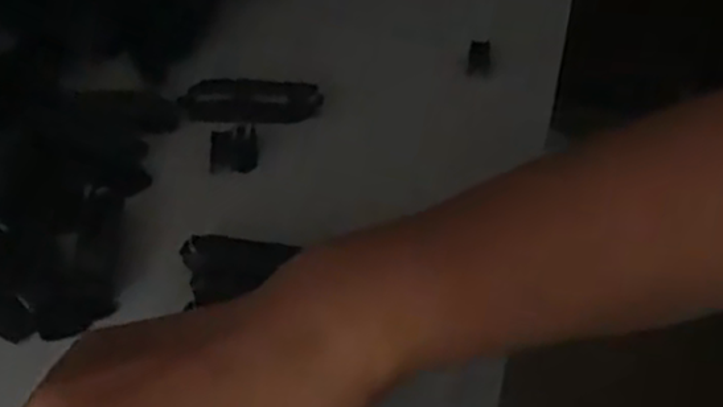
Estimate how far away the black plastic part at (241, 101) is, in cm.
51.7
